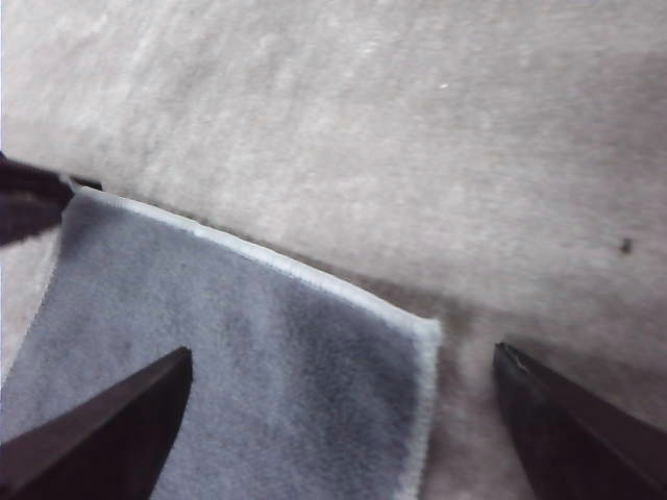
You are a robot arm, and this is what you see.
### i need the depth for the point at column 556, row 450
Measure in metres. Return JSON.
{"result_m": 0.095}

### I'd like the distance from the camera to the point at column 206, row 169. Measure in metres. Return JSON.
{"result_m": 0.224}

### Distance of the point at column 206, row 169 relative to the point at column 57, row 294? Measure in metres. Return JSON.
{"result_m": 0.114}

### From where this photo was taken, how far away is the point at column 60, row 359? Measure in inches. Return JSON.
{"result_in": 9.2}

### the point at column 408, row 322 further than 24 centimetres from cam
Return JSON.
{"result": false}

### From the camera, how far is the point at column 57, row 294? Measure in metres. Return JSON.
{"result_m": 0.256}

